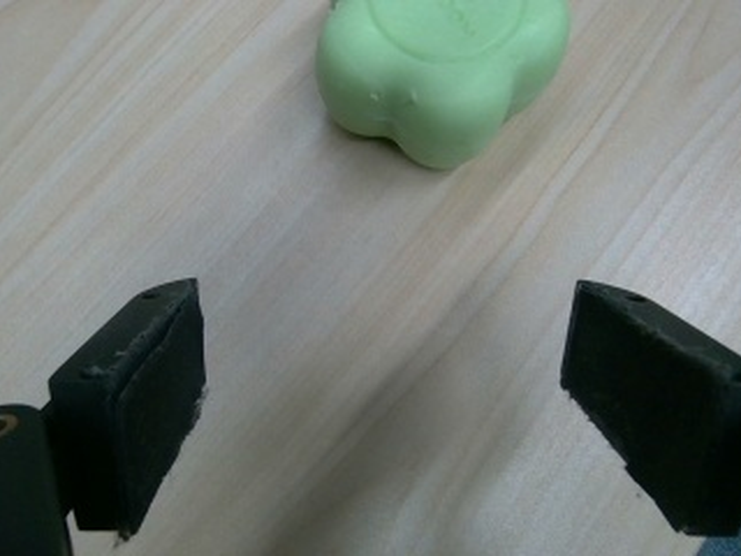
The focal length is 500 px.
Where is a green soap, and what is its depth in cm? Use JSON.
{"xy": [434, 66], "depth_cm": 11.8}
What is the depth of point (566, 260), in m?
0.142
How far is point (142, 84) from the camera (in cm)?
15.8
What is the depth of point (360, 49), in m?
0.120
